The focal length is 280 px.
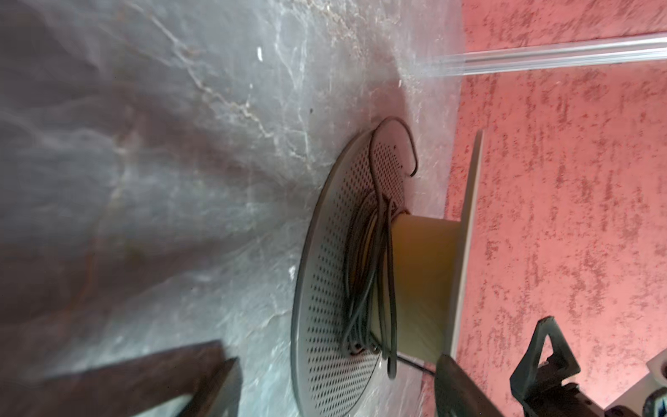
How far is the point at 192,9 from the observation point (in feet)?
0.240

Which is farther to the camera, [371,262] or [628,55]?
[628,55]

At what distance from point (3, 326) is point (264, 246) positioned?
0.217ft

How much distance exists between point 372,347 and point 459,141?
2.072 feet

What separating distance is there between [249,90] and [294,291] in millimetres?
80

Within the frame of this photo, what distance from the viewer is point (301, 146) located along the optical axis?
0.122 m

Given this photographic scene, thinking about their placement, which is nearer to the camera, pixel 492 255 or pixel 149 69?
pixel 149 69

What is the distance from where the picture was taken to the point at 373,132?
192 mm

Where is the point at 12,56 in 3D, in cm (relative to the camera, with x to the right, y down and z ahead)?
(-5.2, -2.3, 4.8)

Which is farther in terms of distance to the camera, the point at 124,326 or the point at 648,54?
the point at 648,54

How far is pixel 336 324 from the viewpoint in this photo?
0.557 ft

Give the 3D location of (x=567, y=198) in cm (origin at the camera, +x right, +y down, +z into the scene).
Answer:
(49.2, -1.9, 59.0)

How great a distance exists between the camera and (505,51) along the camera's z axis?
64.1cm

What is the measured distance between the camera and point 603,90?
0.582 m

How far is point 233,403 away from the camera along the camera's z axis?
0.289ft

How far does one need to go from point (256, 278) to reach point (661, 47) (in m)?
0.842

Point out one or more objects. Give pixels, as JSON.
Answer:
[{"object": "thin black cable", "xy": [368, 266]}]

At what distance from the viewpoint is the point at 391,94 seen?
22.0 cm
